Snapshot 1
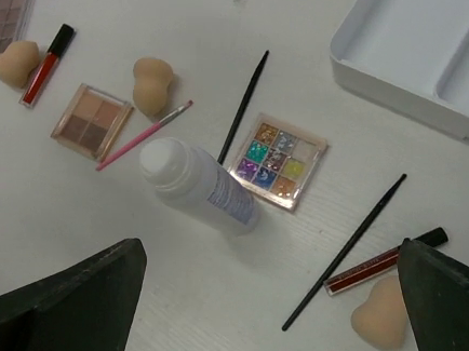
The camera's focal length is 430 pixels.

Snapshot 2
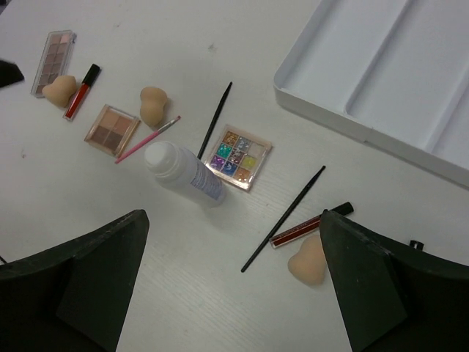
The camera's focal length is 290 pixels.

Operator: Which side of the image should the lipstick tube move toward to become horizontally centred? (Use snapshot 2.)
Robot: right
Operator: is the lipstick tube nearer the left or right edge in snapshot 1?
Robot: left
